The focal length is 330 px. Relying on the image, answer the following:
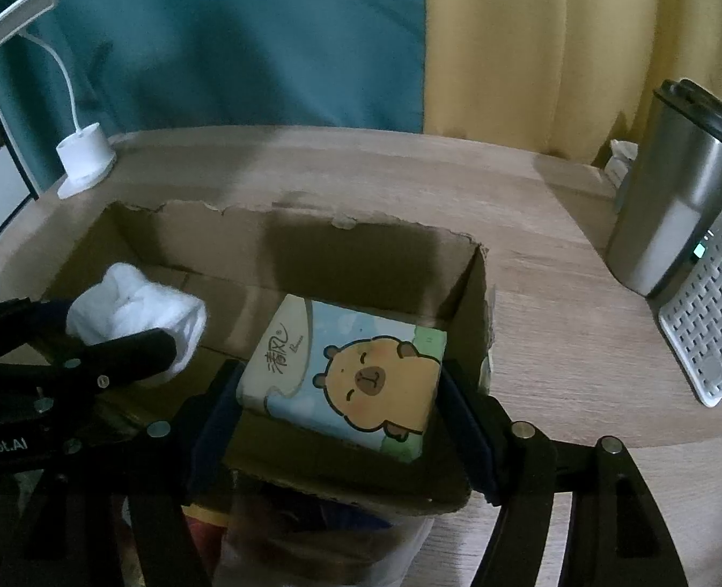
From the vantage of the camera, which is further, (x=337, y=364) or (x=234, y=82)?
(x=234, y=82)

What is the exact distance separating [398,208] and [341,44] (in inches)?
8.44

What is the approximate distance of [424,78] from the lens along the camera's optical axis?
0.318m

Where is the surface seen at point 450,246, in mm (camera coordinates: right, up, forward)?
(45, 23, 159)

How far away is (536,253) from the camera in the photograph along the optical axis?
24.3cm

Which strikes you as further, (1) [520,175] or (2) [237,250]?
(1) [520,175]

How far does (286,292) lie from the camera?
8.50 inches

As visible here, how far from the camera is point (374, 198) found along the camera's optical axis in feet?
0.964

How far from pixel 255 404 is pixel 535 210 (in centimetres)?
29.1

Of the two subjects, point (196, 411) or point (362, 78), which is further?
point (362, 78)

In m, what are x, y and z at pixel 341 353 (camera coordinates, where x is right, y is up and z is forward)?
(-0.006, -0.019, 0.107)

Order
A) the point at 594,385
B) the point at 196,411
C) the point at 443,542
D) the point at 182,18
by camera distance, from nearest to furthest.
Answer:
1. the point at 196,411
2. the point at 443,542
3. the point at 594,385
4. the point at 182,18

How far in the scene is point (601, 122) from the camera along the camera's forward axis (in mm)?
298

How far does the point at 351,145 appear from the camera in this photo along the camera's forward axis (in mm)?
365

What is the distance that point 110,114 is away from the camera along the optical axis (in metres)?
0.415

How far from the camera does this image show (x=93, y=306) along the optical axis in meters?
0.123

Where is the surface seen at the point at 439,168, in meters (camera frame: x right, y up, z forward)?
(0.085, 0.130, 0.327)

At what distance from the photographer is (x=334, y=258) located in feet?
0.602

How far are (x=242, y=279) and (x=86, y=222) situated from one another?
27.9 cm

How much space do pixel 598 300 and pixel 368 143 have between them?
11.83 inches

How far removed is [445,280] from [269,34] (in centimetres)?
35.7

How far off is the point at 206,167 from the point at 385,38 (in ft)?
0.855

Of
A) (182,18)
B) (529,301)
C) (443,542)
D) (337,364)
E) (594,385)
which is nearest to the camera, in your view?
(337,364)
